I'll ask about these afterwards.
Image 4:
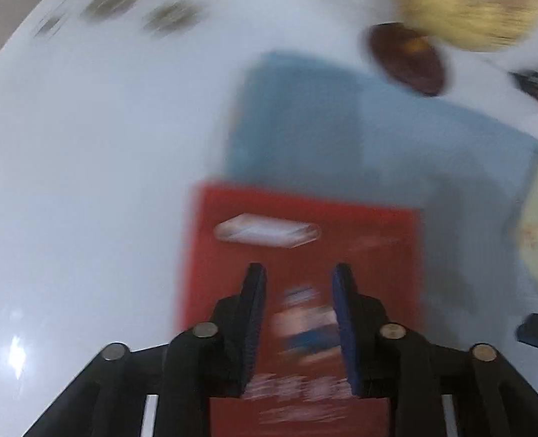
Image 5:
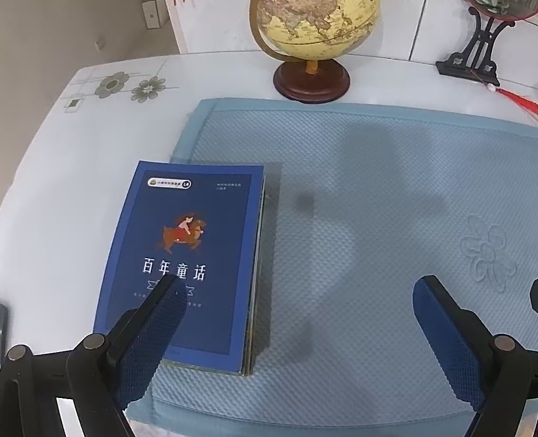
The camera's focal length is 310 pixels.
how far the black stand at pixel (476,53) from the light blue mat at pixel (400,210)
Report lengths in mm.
394 millimetres

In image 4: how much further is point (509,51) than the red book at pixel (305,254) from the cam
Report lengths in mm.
151 millimetres

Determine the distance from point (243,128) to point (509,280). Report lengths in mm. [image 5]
431 millimetres

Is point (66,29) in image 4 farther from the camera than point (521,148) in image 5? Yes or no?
no

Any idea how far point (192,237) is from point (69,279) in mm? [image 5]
218 millimetres

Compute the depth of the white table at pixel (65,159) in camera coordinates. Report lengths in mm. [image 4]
229 millimetres

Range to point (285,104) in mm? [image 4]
272 millimetres

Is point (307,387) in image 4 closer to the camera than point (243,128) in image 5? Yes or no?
yes

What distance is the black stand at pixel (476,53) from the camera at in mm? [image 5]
433 millimetres

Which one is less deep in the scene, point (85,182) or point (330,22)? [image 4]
point (85,182)

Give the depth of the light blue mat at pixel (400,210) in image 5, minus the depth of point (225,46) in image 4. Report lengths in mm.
71 millimetres

